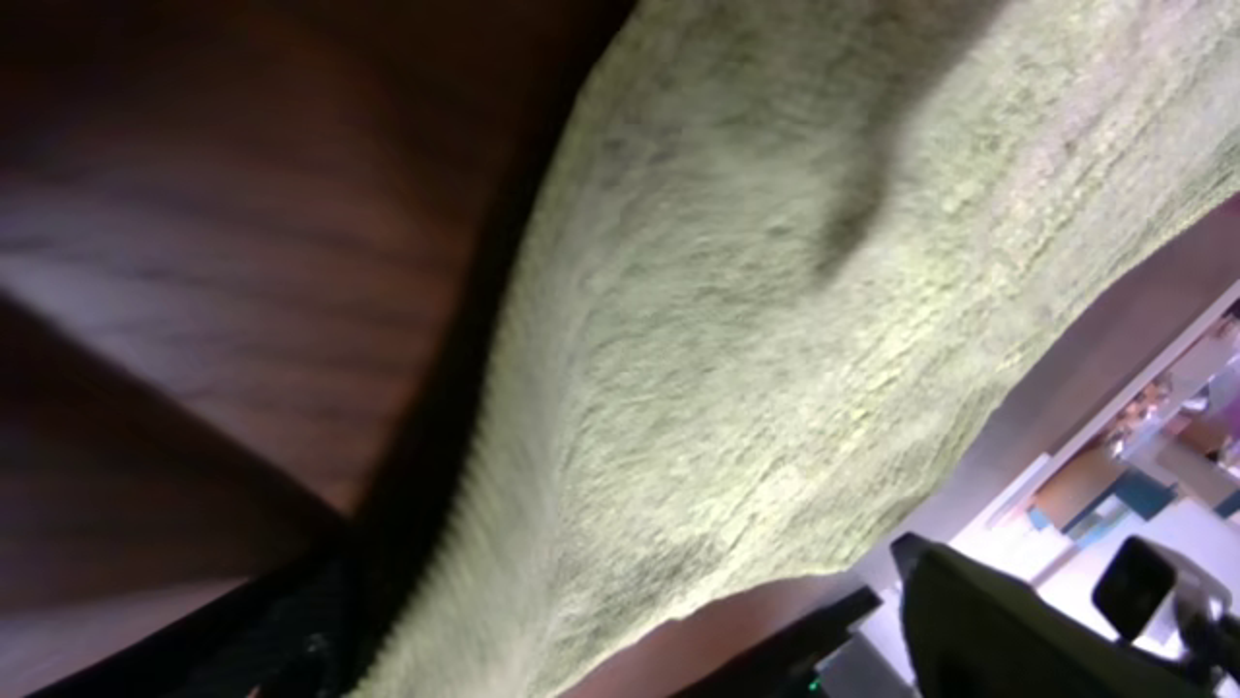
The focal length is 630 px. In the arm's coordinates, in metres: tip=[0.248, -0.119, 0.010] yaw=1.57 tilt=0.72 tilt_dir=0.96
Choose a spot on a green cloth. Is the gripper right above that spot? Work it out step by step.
Green cloth: at (859, 187)
Spot straight below the gripper: (554, 482)
Offset right in the image ≈ 0.067 m
Offset up in the image ≈ 0.030 m
Image right, in the arm's axes = (cos(yaw), sin(yaw)) = (cos(1.57), sin(1.57)) = (0.001, 1.000)
Image up, in the arm's axes = (-sin(yaw), cos(yaw)) = (-1.000, 0.001)
Move = offset right × image right + offset up × image up = 0.067 × (0.001, 1.000) + 0.030 × (-1.000, 0.001) = (-0.030, 0.067) m
Goal = tip + move = (0.248, -0.119) + (-0.030, 0.067) = (0.218, -0.052) m
Length of the move = √((-0.030)² + 0.067²) = 0.073 m
Lined up (within 0.02 m)? 0.073 ≥ 0.02, so no
